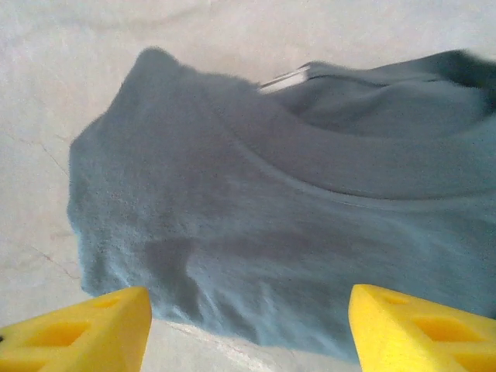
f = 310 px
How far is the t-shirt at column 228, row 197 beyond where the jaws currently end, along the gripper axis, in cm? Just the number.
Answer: 5.7
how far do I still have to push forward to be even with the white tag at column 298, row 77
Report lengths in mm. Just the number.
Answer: 86
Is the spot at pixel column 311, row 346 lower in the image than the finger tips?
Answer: yes
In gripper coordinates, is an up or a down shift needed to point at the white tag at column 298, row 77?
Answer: up
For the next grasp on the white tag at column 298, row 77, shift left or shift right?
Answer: right
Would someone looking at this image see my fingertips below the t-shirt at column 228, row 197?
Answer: yes
